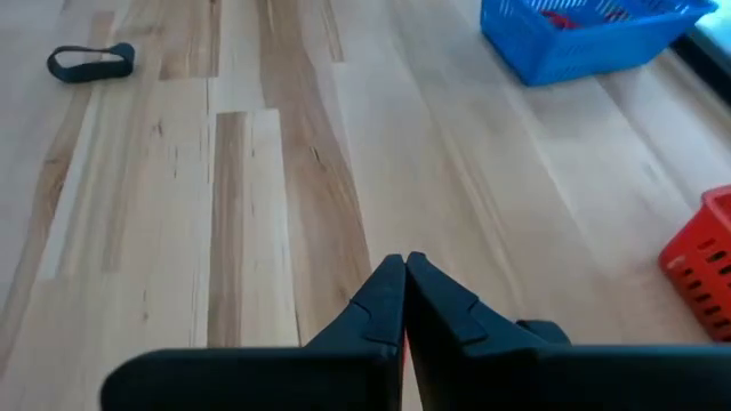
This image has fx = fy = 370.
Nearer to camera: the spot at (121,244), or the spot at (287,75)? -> The spot at (121,244)
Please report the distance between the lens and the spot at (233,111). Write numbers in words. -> Twenty-seven centimetres
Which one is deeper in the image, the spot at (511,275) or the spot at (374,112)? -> The spot at (374,112)
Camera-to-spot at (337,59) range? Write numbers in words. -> Thirty-one centimetres
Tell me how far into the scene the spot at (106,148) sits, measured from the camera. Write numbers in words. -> Twenty-four centimetres
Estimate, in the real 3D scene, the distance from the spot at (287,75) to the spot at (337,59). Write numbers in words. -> Four centimetres
